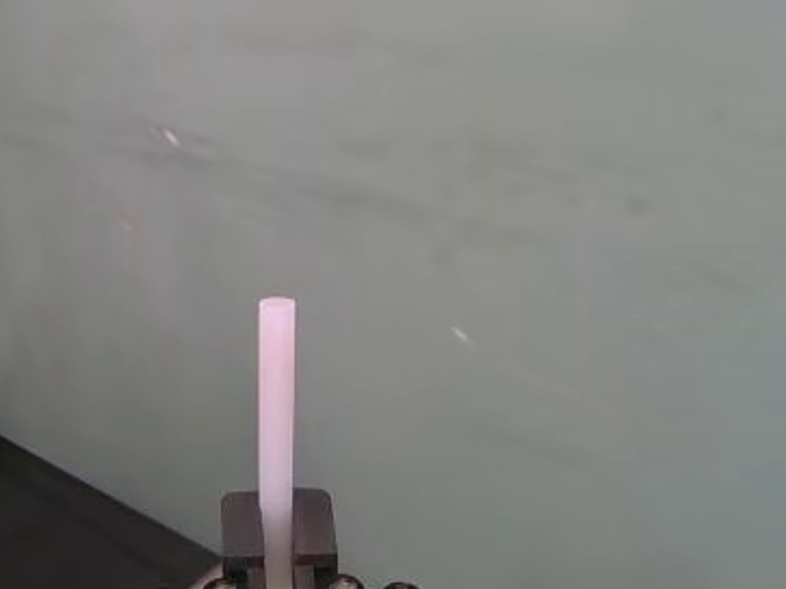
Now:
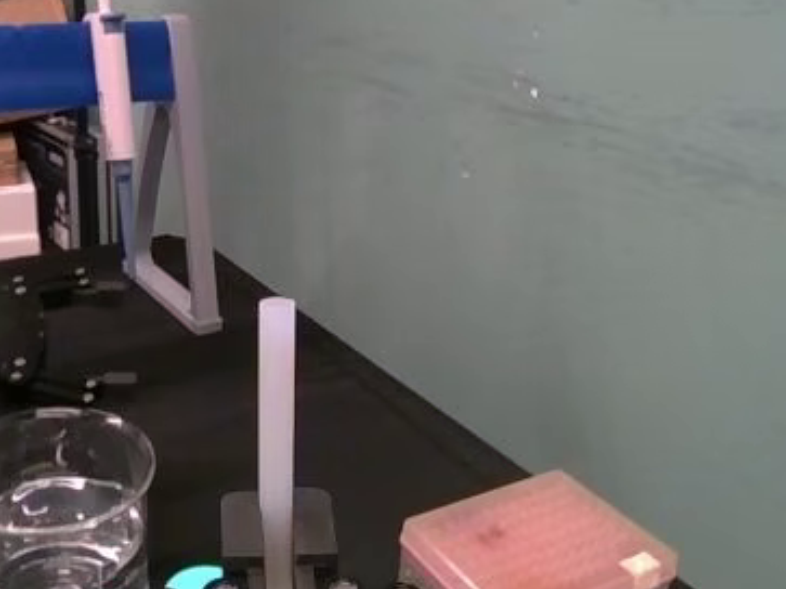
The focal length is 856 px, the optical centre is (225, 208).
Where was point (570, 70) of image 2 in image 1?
[198, 112]
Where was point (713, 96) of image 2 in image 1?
[324, 125]
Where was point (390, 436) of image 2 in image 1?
[74, 553]
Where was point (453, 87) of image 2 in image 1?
[95, 140]
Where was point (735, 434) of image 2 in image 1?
[405, 432]
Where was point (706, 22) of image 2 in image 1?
[305, 57]
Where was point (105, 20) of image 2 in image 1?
out of view
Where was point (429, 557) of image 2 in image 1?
out of view
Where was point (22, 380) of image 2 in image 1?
out of view
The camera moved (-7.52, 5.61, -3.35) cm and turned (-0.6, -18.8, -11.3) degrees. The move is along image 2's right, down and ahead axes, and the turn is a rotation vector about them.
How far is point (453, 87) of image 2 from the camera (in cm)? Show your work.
Same point in image 1: (95, 140)
Lens distortion: small
Without the rotation = (95, 140) rotated by (0.6, 18.8, 11.3) degrees = (394, 134)
Shift in x = 394 - 453 = -59 px
Pixels from centre = 394 - 225 = 169 px
Depth = (focal length * move right - pixels from centre * move ahead) / shift = (856 * (-7.52) - 169 * (-3.35)) / (-59) = (-6437.12 - (-566.15)) / (-59) = -5870.97 / (-59) = 99.5 cm
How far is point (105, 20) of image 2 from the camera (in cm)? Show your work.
Same point in image 1: out of view, so can't triangulate
Depth by eye ≈ 67.9 cm
